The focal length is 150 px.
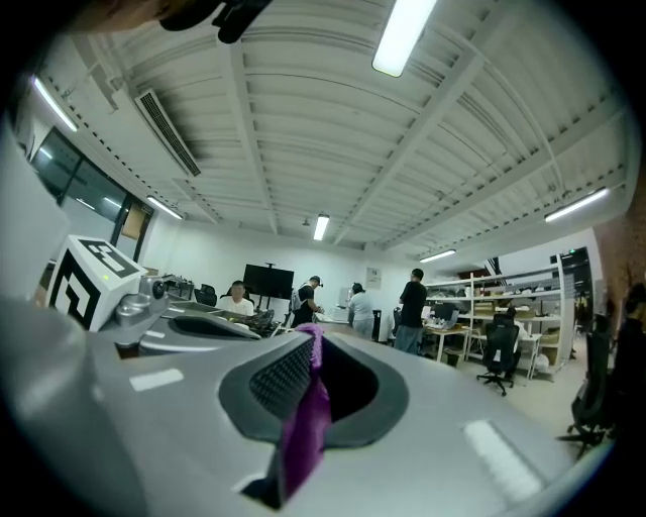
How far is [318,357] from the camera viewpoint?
0.307 feet
